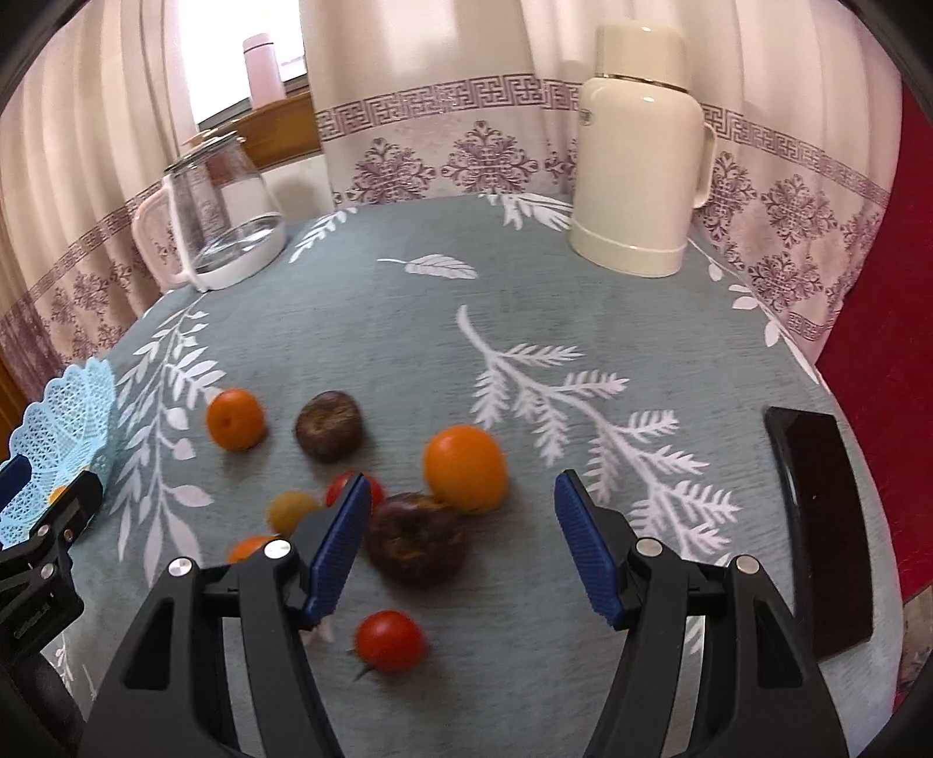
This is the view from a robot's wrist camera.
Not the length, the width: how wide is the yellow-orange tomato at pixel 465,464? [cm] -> That'd be about 3.7 centimeters.
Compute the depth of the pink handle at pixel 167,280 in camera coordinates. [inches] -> Around 12.9 inches.
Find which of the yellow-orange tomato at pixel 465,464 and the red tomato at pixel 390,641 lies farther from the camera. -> I think the yellow-orange tomato.
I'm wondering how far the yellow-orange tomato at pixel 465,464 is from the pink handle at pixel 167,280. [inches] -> Somewhere around 17.8 inches.
